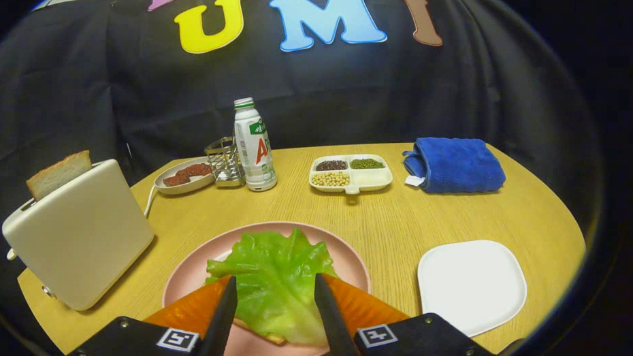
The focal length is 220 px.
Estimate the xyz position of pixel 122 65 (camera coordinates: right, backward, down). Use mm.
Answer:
(-842, -596, -641)

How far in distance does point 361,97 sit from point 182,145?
0.719 meters

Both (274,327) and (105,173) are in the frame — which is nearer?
(274,327)

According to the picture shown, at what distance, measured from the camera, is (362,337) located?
6.4 centimetres

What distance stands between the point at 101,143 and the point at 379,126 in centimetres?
115.3

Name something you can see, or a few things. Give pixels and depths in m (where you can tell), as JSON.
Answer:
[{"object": "white bottle", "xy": [254, 144], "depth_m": 0.404}, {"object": "green lettuce leaf", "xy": [275, 278], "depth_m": 0.172}, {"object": "folded blue towel", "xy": [455, 165], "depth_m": 0.362}, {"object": "pink plate", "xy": [188, 280], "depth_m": 0.200}, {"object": "metal rack", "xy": [224, 162], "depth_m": 0.446}, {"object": "white square tray", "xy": [471, 284]}]

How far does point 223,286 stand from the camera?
11.5 centimetres

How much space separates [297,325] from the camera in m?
0.140

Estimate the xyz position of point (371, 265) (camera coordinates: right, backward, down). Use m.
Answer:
(0.070, -0.243, 0.117)

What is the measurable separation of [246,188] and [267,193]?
64 mm

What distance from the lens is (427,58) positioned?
24.21 inches

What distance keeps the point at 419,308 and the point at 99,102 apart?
1.269m

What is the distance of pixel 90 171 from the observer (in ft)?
0.569

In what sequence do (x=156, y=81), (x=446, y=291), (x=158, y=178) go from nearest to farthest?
(x=446, y=291) < (x=158, y=178) < (x=156, y=81)

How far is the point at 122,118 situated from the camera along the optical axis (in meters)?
0.721

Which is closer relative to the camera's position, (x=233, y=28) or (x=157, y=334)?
(x=157, y=334)

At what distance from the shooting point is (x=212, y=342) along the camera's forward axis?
5.9 cm

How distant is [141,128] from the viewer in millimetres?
747
